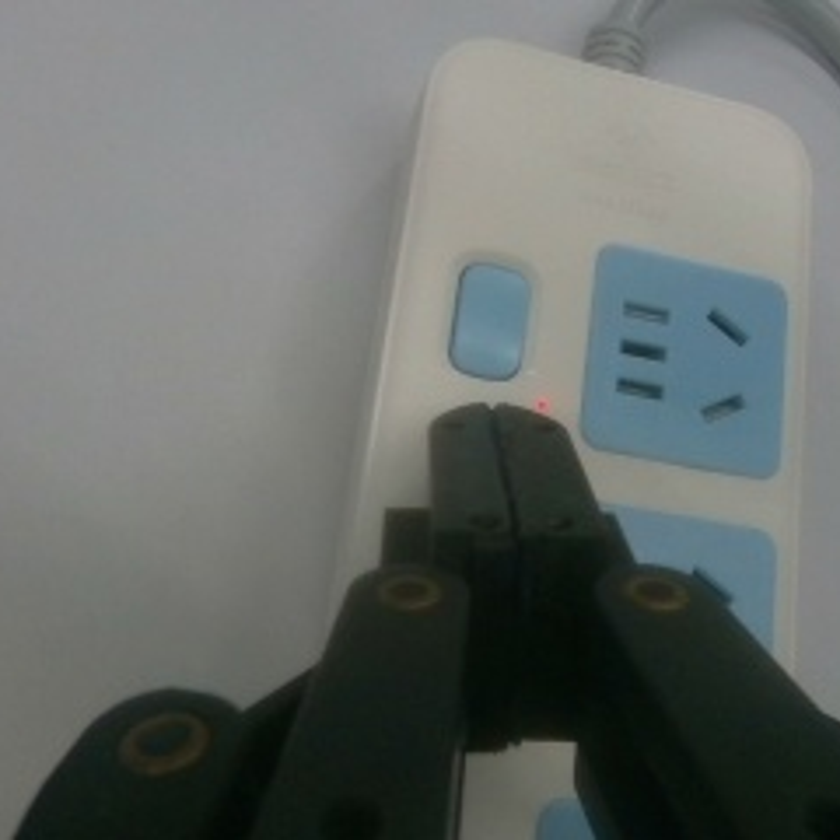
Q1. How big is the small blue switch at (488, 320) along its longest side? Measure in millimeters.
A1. 18 mm

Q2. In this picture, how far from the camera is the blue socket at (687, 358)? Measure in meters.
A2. 0.123 m

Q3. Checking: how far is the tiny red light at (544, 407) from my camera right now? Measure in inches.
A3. 4.7 in

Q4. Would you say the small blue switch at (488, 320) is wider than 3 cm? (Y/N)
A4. N

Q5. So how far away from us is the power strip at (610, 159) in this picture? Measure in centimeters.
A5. 12.9 cm

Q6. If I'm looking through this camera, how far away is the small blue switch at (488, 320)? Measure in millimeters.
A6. 120 mm

